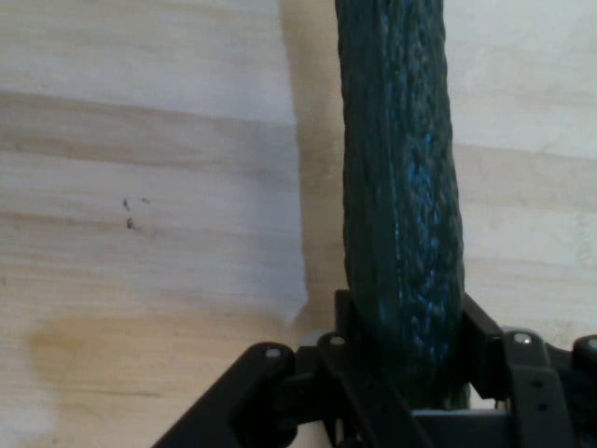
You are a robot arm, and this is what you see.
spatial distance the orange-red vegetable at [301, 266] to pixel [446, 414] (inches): no orange-red vegetable visible
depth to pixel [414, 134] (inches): 6.1
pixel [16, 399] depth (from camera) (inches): 8.3
